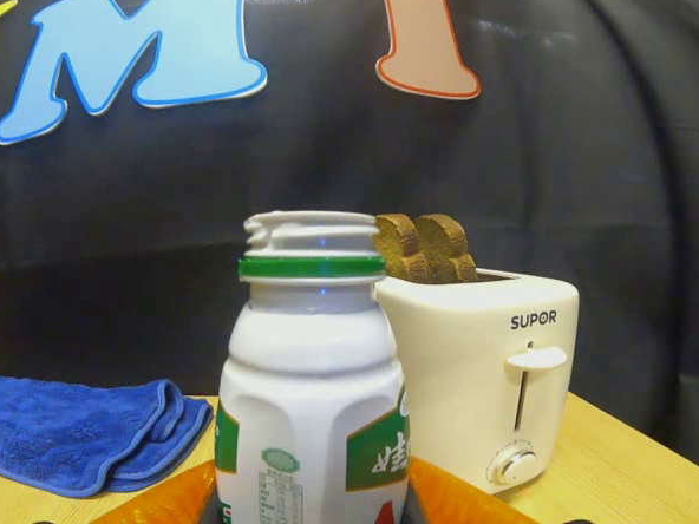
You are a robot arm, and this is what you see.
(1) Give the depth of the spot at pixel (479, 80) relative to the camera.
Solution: Approximately 43.4 centimetres.
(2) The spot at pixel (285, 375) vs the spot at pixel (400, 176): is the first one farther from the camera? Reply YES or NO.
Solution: NO
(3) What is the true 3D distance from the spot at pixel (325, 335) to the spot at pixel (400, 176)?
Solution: It comes to 36.1 centimetres.
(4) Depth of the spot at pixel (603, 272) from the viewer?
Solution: The camera is 44.6 centimetres from the spot at pixel (603, 272).
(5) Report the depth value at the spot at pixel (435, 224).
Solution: Its depth is about 27.7 centimetres.
